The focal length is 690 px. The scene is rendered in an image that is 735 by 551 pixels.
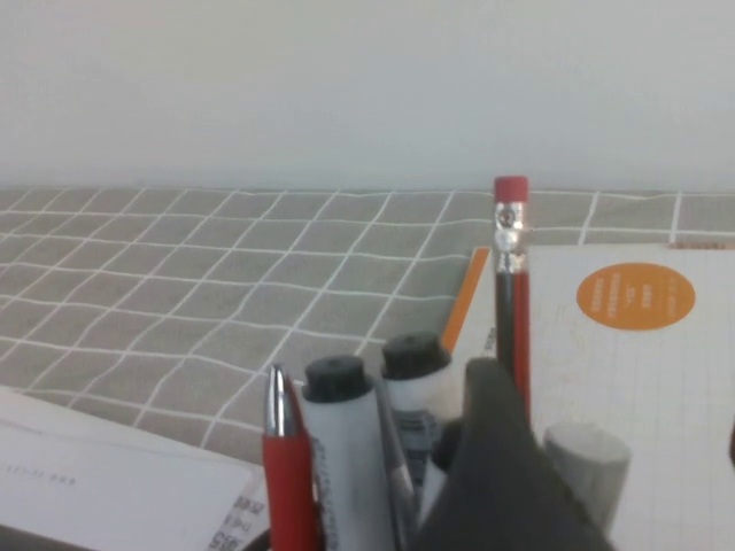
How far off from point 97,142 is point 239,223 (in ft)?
0.637

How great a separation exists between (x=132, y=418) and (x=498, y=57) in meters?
0.307

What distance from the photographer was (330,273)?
0.450 meters

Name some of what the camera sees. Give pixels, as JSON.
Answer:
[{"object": "grey-capped marker", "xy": [586, 458]}]

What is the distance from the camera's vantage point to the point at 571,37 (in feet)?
1.360

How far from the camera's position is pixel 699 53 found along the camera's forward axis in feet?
1.282

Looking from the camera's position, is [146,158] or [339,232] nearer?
[339,232]

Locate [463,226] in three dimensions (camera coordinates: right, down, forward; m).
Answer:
(0.069, -0.038, 0.458)

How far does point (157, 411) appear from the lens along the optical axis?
371mm

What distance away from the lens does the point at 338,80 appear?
1.628 ft

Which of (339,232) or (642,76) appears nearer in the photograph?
(642,76)

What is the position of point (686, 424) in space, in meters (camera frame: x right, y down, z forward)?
(0.126, 0.054, 0.269)

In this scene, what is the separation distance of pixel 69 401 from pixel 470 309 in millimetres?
231

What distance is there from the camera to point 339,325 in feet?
1.318

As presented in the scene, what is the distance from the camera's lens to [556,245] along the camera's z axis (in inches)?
16.28

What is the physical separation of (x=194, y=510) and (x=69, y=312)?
26.4 centimetres

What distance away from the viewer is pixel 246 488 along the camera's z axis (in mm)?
272

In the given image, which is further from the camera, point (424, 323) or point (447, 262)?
point (447, 262)
